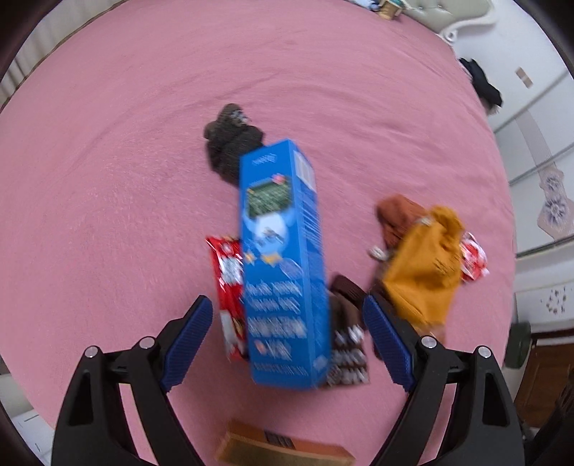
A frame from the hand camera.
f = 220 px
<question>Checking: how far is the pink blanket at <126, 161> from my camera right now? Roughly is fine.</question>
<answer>17 centimeters</answer>
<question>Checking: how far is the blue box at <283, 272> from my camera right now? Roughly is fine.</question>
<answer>13 centimeters</answer>
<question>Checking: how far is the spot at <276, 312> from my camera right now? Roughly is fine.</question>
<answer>12 centimeters</answer>
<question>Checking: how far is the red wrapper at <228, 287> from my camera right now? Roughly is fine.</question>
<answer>15 centimeters</answer>
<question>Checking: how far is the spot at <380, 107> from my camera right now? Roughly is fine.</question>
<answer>26 centimeters</answer>
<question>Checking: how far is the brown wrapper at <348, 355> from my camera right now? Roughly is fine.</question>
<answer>14 centimeters</answer>
